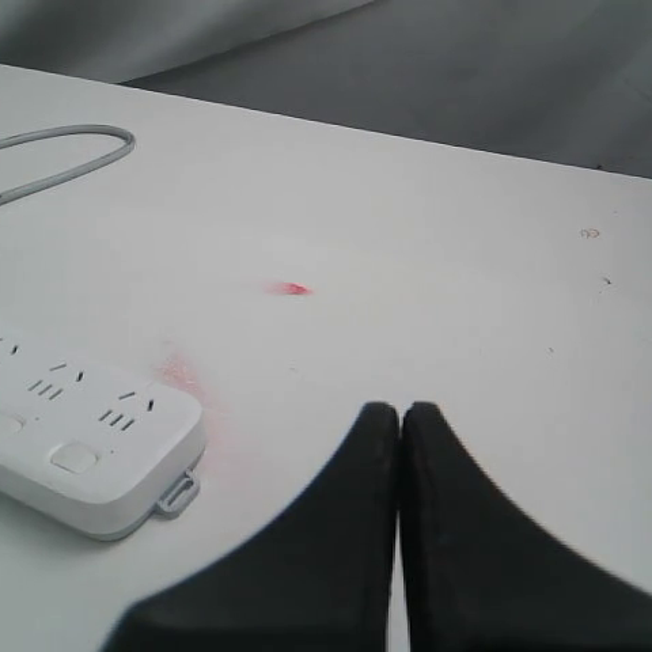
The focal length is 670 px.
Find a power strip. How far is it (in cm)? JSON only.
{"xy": [95, 444], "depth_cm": 27.5}
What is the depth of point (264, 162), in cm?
60.1
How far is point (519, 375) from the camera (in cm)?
38.9
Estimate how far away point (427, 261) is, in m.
0.48
